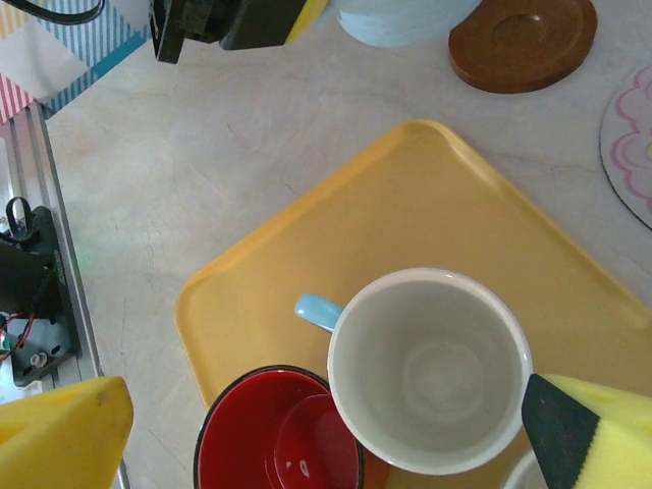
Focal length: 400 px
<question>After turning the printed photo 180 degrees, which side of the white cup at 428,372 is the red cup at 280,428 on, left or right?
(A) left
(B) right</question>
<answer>B</answer>
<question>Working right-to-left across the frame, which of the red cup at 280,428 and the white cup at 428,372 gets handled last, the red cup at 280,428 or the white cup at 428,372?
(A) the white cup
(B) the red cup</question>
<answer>B</answer>
